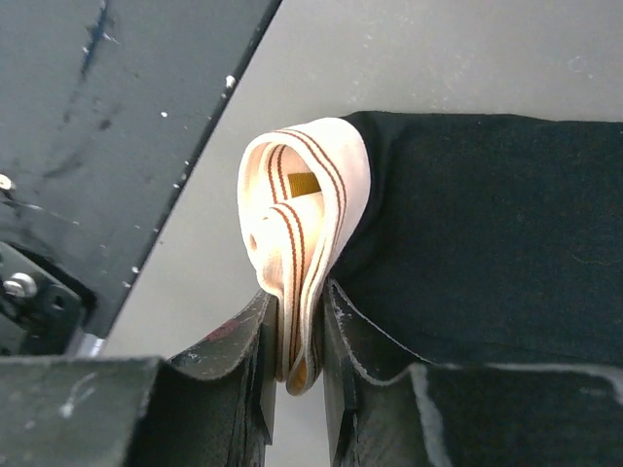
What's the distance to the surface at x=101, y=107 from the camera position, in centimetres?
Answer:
approx. 16.8 centimetres
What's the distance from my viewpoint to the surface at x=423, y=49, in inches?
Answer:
approx. 5.4 inches
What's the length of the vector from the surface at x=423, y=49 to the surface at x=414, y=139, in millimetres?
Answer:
approx. 32 millimetres
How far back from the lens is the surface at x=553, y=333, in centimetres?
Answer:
approx. 14.3 centimetres
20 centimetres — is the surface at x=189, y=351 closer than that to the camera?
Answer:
yes
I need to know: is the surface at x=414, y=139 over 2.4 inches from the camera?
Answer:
yes
